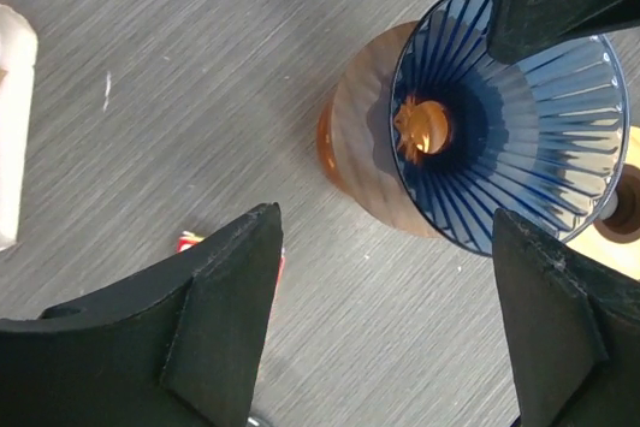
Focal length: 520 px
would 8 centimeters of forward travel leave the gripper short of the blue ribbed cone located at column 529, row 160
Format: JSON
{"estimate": false}
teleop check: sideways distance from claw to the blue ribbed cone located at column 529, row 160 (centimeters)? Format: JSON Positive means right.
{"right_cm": 5.6}
